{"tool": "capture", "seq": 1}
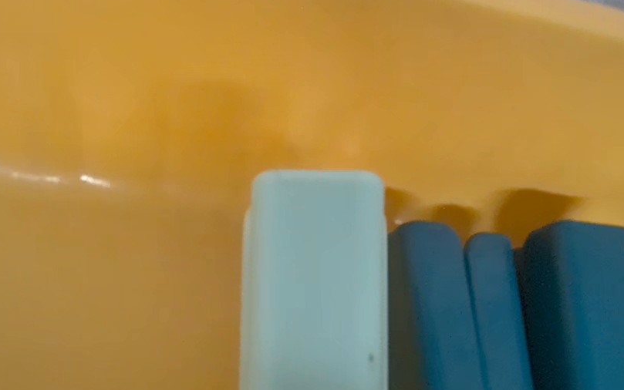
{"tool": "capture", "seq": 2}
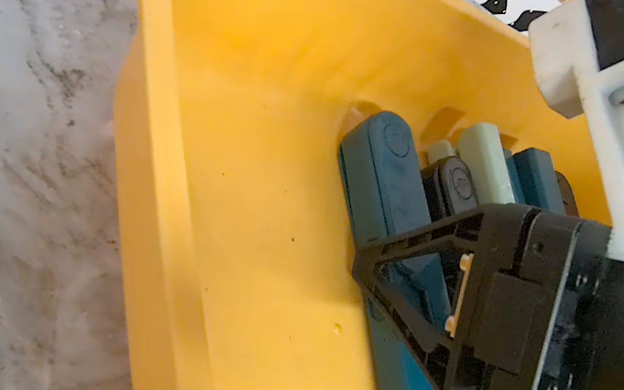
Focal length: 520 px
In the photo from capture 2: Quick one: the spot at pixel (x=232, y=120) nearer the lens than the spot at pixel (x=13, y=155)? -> No.
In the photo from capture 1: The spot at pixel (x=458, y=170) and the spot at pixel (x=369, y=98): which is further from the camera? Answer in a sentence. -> Ranking the spot at pixel (x=458, y=170) and the spot at pixel (x=369, y=98) by depth, the farther comes out as the spot at pixel (x=458, y=170).
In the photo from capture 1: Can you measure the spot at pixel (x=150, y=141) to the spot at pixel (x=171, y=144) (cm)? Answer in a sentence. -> A straight line from the spot at pixel (x=150, y=141) to the spot at pixel (x=171, y=144) would be 0.5 cm long.
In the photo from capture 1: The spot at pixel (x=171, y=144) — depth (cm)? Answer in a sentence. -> The scene depth at the spot at pixel (x=171, y=144) is 13.1 cm.
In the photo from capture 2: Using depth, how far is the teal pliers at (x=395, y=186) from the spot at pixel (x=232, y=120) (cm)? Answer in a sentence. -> A straight line from the teal pliers at (x=395, y=186) to the spot at pixel (x=232, y=120) would be 8.0 cm long.
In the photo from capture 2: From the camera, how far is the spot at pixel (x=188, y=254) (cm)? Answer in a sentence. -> The distance between the lens and the spot at pixel (x=188, y=254) is 11.4 cm.
